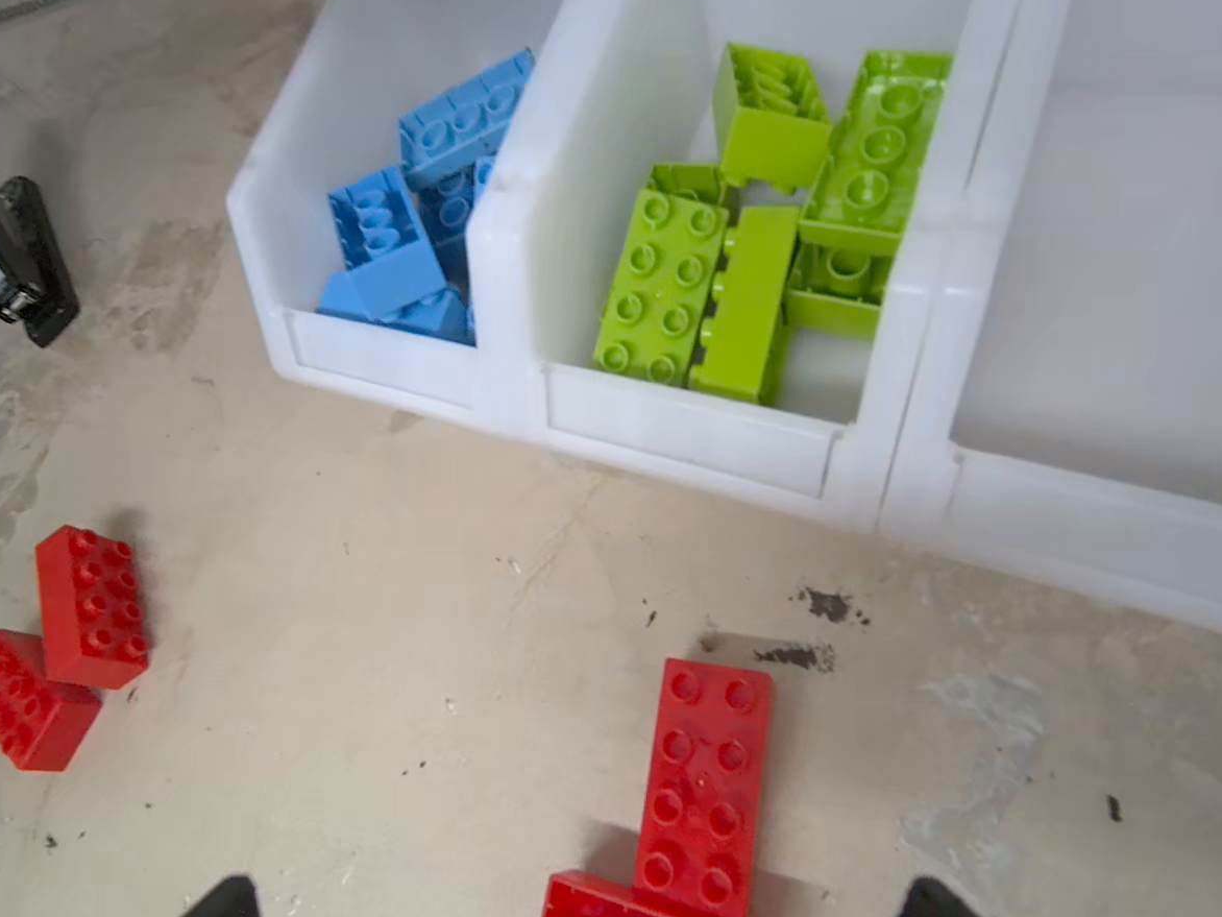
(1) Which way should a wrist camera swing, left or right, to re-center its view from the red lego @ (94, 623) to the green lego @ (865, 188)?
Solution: right
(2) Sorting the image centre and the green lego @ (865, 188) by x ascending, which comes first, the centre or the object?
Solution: the centre
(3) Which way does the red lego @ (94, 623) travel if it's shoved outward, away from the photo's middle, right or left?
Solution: left
